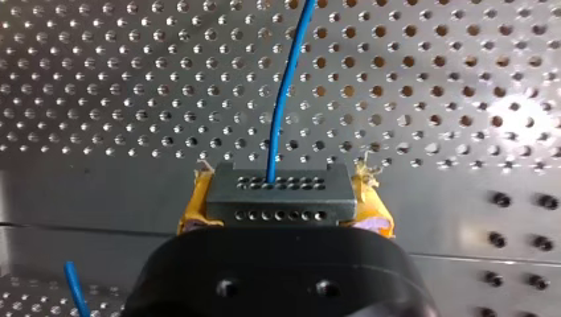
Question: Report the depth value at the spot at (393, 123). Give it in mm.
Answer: 300 mm.

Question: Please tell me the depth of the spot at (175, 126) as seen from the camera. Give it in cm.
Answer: 33.3 cm.

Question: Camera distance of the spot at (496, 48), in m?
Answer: 0.277 m.

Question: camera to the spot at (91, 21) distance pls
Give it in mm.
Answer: 325 mm.

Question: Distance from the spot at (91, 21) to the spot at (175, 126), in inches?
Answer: 4.2 in.

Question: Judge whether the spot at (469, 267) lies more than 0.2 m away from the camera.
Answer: Yes.

